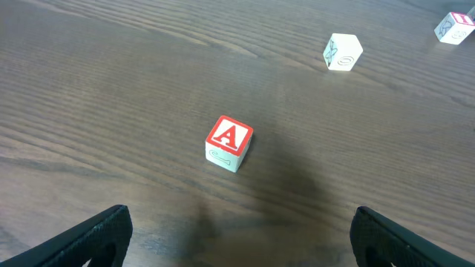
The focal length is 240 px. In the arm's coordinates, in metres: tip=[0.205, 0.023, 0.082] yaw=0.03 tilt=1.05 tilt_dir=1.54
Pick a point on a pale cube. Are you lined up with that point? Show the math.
Pale cube: pixel (456, 26)
Where the gripper would land if lowered vertically: (223, 252)
Error right in the image ≈ 0.309 m
Error up in the image ≈ 0.287 m
Image right, in the arm's axes = (cos(yaw), sin(yaw)) = (cos(0.03), sin(0.03)) = (1.000, 0.030)
Image up, in the arm's axes = (-sin(yaw), cos(yaw)) = (-0.030, 1.000)
Move = error right × image right + error up × image up = 0.309 × (1.000, 0.030) + 0.287 × (-0.030, 1.000) = (0.300, 0.296) m
Target = tip + move = (0.205, 0.023) + (0.300, 0.296) = (0.505, 0.319) m
Distance to move = √(0.300² + 0.296²) = 0.421 m
Lined up (within 0.02 m)? 0.421 ≥ 0.02, so no
